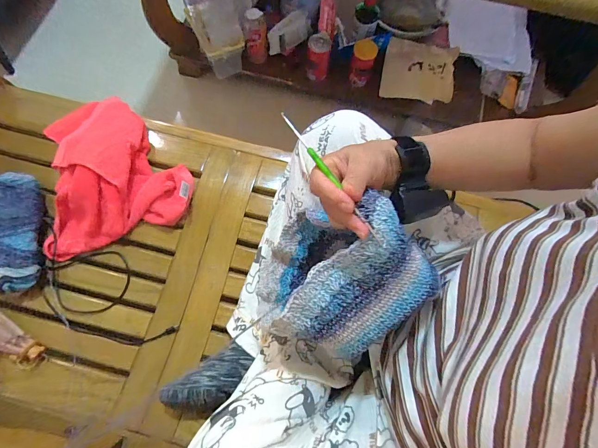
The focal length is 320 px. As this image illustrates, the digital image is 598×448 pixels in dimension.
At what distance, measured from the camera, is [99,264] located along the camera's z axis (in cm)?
58.8

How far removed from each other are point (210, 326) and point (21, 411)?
0.995 feet

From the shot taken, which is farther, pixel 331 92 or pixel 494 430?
pixel 331 92

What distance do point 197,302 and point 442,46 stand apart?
967 millimetres

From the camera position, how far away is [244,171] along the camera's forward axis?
635mm

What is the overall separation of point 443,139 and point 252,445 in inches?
15.49

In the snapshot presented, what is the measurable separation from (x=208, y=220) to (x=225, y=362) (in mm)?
255

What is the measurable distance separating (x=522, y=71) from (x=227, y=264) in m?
1.036

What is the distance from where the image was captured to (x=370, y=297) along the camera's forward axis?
0.316 m

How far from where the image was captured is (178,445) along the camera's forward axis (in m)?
0.488

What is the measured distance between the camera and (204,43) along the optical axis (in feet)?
2.681

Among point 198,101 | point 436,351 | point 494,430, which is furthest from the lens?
point 198,101

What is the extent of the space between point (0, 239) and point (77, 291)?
0.471ft

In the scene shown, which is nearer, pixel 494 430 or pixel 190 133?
pixel 494 430

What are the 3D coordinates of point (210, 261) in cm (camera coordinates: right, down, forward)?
(-16.4, 7.0, 59.4)

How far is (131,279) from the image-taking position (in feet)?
1.918

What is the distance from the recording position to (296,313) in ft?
1.077

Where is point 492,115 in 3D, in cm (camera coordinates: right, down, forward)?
(58.4, -33.0, 96.2)

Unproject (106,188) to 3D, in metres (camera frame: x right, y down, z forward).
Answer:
(-0.335, -0.062, 0.553)

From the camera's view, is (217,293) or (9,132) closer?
(217,293)

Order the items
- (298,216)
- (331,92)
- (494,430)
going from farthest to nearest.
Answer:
1. (331,92)
2. (298,216)
3. (494,430)

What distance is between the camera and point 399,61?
0.909 meters

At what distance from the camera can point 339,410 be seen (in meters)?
0.402
